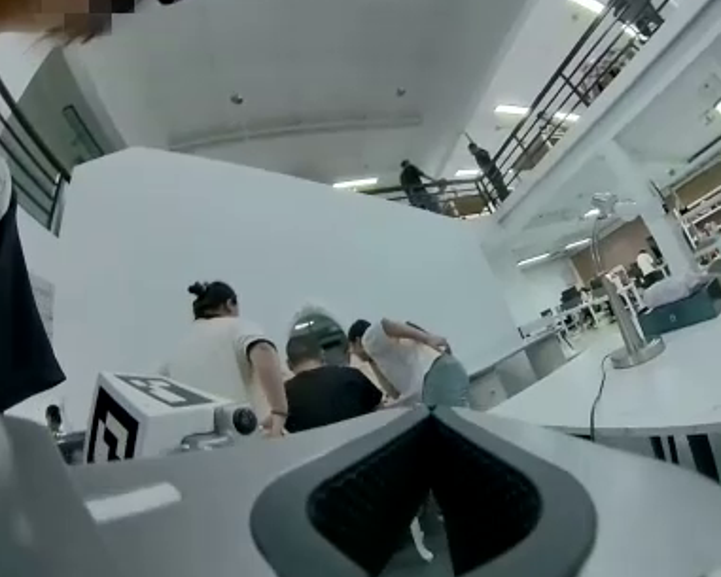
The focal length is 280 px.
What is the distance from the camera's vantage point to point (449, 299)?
2.363 meters

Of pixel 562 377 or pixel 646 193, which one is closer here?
pixel 562 377

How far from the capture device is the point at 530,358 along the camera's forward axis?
1868 mm

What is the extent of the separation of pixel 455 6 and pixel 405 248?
3835mm

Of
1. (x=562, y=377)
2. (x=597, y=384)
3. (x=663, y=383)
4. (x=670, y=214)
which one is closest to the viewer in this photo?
(x=663, y=383)

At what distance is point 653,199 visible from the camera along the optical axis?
1836 millimetres

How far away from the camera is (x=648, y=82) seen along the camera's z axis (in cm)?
145.9

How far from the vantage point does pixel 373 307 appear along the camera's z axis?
7.450ft

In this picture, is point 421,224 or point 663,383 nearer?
point 663,383

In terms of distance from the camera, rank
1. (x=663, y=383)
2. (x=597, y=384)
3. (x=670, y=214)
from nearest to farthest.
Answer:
(x=663, y=383), (x=597, y=384), (x=670, y=214)

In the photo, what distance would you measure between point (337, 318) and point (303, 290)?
33.7cm

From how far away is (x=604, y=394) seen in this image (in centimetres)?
39.7

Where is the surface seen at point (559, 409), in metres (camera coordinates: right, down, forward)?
(0.379, 0.253, 0.464)

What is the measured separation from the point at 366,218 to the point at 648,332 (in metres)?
2.300

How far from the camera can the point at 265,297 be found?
2.179 m

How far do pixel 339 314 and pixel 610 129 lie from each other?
334.2 centimetres

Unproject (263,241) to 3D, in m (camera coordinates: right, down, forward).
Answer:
(-0.779, -0.368, 2.348)

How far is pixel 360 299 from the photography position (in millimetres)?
2281

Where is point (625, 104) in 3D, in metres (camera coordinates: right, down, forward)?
(2.533, -1.872, 1.766)

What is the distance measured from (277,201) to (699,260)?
13.713 feet

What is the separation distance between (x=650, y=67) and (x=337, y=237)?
3.298 metres

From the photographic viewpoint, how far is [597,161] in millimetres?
2263
